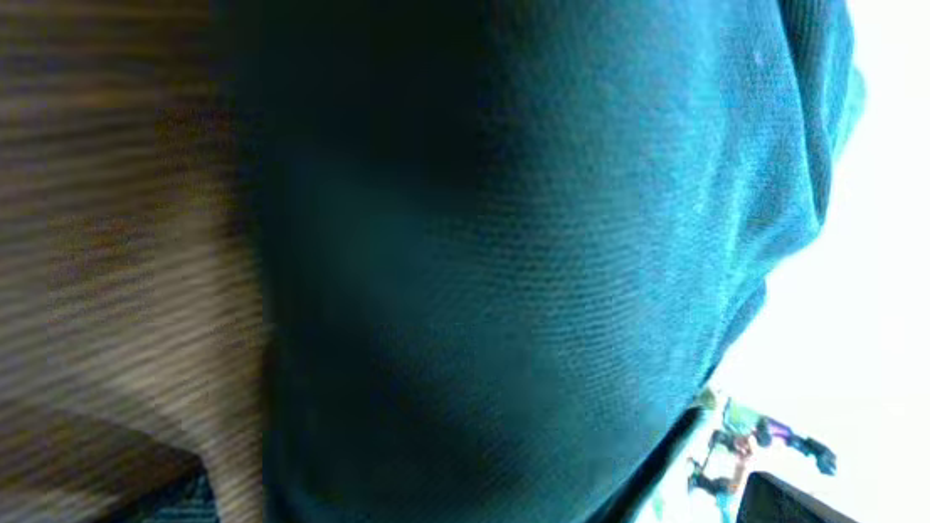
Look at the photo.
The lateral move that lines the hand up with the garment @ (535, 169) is 0.008 m to the right.
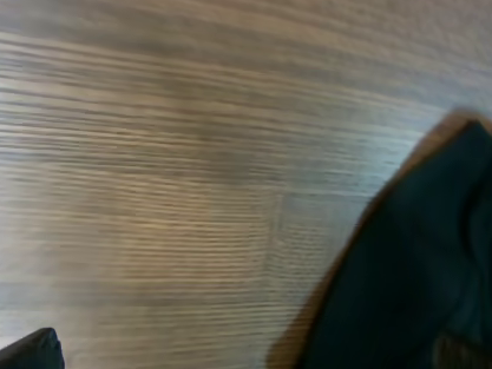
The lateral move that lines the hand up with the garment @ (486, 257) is 0.118 m to the right.
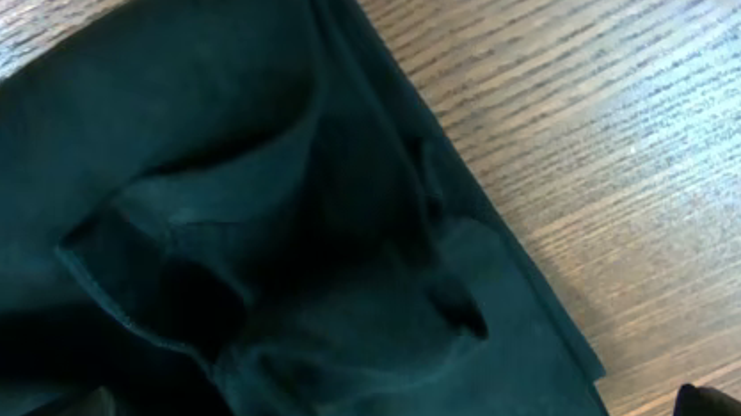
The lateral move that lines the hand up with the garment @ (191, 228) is 0.050 m to the left.
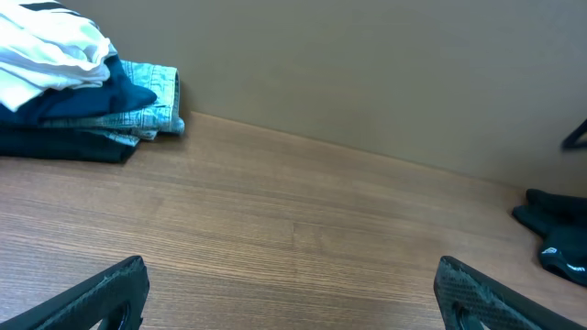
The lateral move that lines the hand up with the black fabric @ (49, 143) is 0.300 m to the left.
